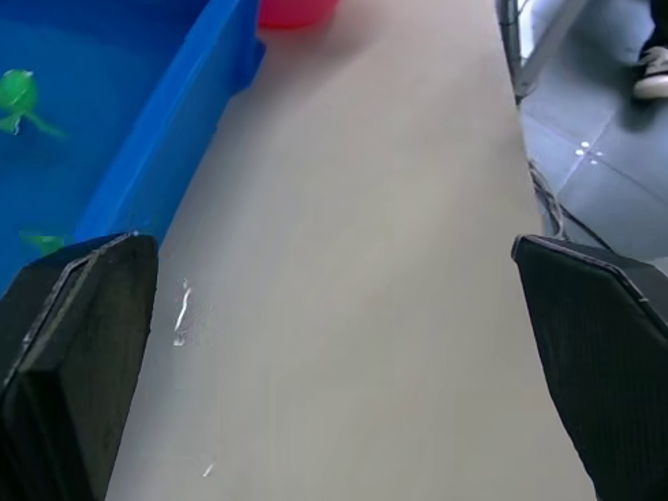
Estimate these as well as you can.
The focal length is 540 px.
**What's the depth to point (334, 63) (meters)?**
0.304 meters

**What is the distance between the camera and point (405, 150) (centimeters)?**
27.7 centimeters

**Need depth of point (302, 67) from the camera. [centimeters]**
29.6 centimeters

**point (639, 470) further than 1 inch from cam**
yes

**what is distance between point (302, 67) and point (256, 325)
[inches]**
6.1 inches

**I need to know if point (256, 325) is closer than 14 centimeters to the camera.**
no

